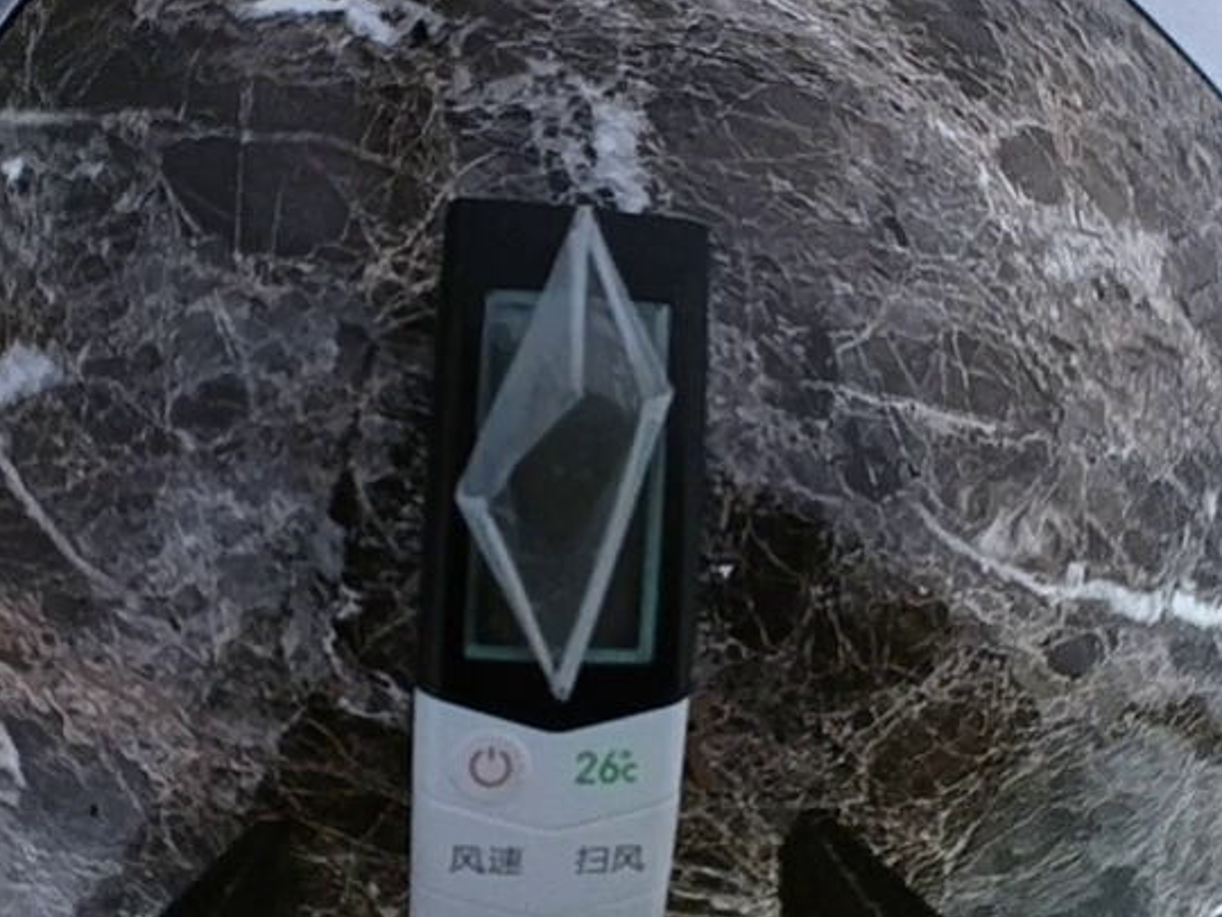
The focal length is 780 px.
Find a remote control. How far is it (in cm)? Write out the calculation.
Position in the image: (544, 820)
Endpoints: (423, 592), (694, 609)
Size in the image = √((694 - 423)² + (609 - 592)²) = 272 px
True size ≈ 2.8 cm
Distance from the camera = focal length · true size / size in the image = 780 · 2.8 / 272 = 8.0 cm
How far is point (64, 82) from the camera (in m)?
0.098
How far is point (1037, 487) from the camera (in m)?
0.109
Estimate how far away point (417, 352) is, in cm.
10.1
